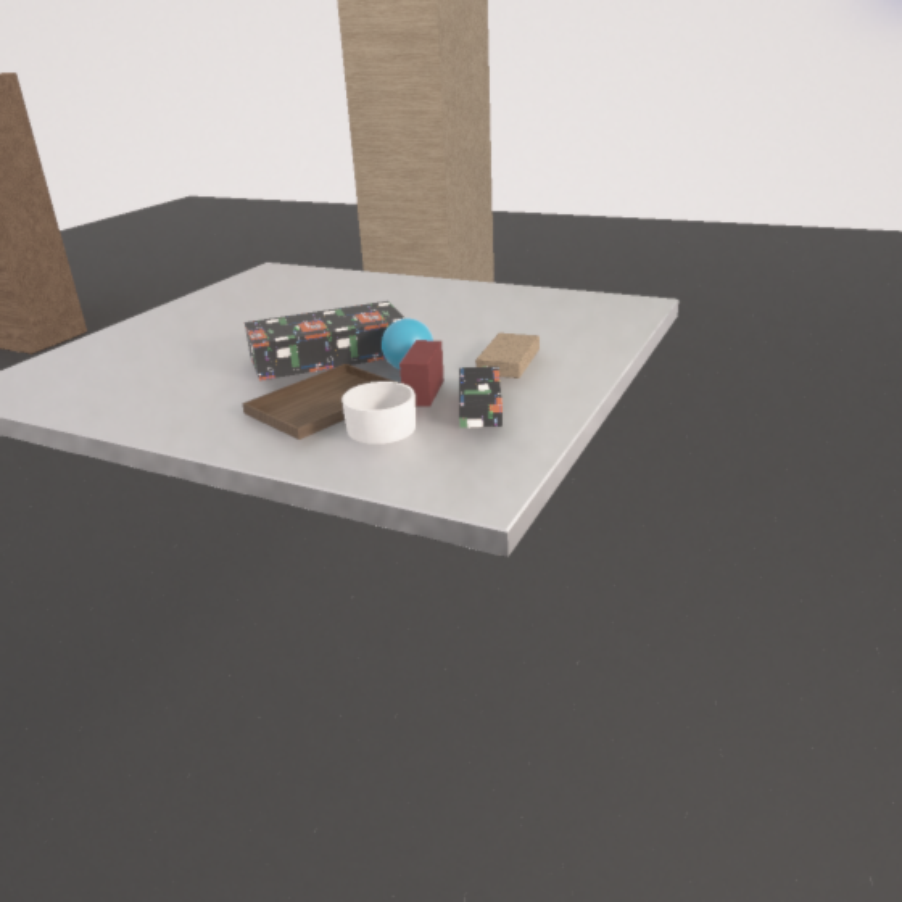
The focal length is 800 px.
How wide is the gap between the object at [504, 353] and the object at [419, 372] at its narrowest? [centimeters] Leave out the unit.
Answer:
4
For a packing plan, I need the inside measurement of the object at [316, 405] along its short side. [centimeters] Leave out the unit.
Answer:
10
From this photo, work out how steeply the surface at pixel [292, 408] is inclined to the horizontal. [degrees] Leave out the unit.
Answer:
0
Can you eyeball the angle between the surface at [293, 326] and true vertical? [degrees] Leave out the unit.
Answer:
90
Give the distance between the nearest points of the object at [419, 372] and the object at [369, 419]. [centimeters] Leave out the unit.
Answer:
2
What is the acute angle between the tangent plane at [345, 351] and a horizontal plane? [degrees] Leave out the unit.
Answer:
90
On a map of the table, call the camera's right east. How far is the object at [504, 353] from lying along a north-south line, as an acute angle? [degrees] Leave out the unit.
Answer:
21
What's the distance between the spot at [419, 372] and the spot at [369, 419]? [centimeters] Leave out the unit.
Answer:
10
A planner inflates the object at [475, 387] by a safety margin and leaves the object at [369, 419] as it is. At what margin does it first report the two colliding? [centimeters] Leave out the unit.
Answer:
5
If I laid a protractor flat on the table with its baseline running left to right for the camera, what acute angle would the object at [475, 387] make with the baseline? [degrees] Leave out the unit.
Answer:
89
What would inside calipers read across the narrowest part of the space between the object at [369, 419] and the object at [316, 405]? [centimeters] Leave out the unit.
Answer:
1
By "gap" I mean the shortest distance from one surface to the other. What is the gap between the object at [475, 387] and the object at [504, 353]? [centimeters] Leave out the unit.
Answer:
3
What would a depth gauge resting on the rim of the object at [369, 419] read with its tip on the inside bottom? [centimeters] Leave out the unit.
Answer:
4
